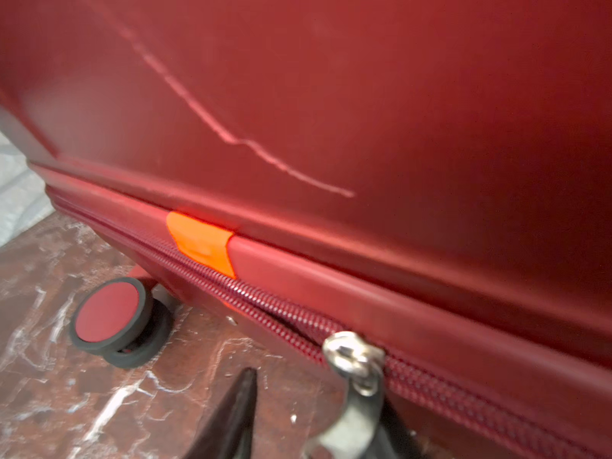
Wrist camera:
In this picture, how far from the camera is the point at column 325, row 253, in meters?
0.062
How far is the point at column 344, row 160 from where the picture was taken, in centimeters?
4.5
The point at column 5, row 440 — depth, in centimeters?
19.0
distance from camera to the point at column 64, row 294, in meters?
0.288
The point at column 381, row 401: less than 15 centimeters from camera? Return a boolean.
True
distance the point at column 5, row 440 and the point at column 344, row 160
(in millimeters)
318
